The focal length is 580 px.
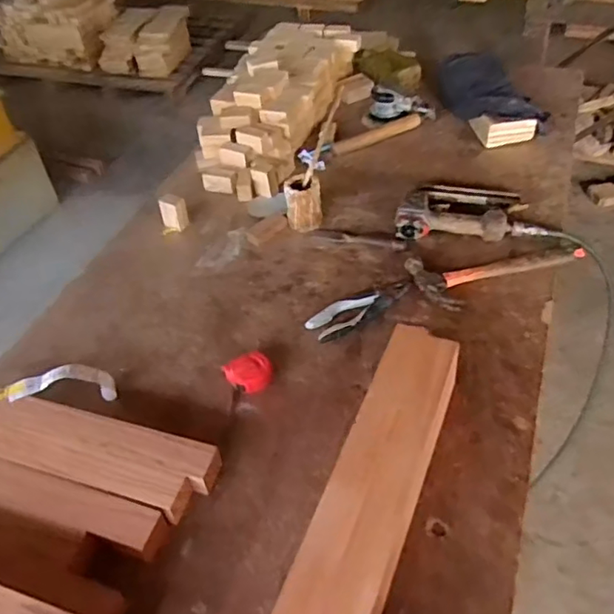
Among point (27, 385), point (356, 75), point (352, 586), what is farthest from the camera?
point (356, 75)

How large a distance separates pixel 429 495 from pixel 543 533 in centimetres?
88.1

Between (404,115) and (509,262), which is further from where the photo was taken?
(404,115)

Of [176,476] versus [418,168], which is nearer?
[176,476]

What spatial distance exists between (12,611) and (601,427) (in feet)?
4.97

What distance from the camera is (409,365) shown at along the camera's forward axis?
79.4cm

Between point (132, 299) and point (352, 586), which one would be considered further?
point (132, 299)

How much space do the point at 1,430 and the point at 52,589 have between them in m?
0.25

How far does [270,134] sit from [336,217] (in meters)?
0.24

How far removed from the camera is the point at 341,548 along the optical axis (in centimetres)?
60.8

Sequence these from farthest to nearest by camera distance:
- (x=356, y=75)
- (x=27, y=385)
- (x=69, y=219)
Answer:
1. (x=69, y=219)
2. (x=356, y=75)
3. (x=27, y=385)

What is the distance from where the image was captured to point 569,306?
2.09 meters

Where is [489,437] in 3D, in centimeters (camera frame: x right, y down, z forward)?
(24.9, 17.8, 79.7)

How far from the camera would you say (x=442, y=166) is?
49.11 inches

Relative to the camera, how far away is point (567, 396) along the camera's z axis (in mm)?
1926

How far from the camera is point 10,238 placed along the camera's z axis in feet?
7.12

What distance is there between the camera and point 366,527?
62.5 cm

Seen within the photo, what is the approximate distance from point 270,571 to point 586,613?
39.54 inches

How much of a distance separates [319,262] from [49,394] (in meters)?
0.50

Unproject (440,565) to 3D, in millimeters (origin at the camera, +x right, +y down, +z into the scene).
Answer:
(157, 303, 684)

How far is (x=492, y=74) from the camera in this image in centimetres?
139.8

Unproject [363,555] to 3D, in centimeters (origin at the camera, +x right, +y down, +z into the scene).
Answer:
(5.9, 25.9, 60.7)

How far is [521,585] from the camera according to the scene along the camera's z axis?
140.9cm
